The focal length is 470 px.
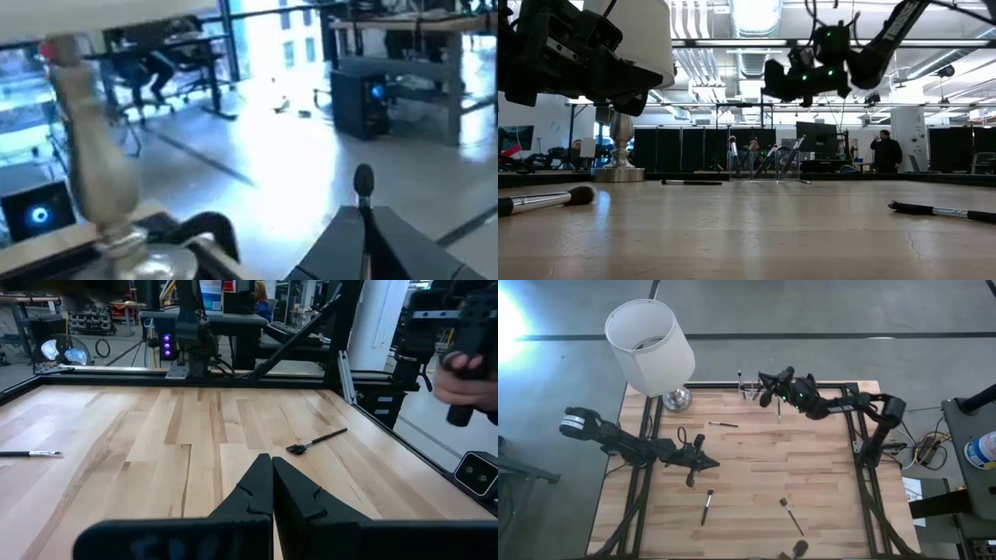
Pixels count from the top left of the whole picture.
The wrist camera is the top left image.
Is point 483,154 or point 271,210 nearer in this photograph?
point 271,210

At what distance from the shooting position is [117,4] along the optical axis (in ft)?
1.025

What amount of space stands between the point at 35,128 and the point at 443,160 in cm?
318.2

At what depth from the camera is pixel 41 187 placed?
2022 mm

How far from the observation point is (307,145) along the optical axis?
11.363 feet

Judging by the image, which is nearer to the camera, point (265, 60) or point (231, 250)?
point (231, 250)

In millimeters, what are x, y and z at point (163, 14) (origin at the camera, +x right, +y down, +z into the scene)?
(-56, -85, 329)

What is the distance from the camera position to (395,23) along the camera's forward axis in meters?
3.130

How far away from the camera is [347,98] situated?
3.456 metres

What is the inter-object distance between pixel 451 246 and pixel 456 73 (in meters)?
1.488

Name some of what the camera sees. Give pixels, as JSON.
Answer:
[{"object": "thin held brush", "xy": [365, 184]}]

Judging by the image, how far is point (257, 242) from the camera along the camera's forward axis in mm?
2253

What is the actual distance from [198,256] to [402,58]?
10.675ft

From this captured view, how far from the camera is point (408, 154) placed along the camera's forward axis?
9.838 feet

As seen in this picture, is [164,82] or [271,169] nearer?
[271,169]

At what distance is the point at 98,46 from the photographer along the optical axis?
4.050 m

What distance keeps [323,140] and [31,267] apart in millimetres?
3072

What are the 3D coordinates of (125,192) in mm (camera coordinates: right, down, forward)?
(-107, 48, 439)
